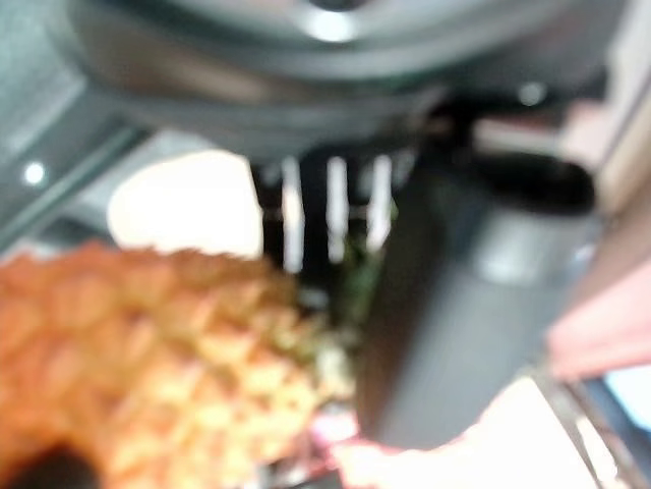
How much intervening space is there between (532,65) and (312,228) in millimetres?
93

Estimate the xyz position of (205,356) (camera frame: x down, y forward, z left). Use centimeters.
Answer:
(3.3, 10.3, 4.5)

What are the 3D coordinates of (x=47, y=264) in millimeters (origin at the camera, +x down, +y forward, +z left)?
(3, 97, 93)

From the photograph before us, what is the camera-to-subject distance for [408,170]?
0.210 ft

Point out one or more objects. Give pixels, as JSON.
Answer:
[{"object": "pineapple", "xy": [153, 357]}]

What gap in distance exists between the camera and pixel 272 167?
0.112m

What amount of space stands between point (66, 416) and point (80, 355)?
0.053 feet

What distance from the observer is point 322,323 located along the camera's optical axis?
0.424 ft

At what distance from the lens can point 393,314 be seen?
7.4 cm

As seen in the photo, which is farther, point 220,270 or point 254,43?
point 220,270

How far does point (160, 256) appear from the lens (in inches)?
4.29

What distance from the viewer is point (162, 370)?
0.094m

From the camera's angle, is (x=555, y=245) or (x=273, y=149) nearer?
(x=555, y=245)

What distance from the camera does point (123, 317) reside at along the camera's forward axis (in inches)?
3.69

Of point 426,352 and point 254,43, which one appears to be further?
point 426,352

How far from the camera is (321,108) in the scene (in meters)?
0.056

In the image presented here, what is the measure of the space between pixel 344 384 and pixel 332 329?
0.022 meters

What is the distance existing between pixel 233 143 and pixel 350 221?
0.065 meters
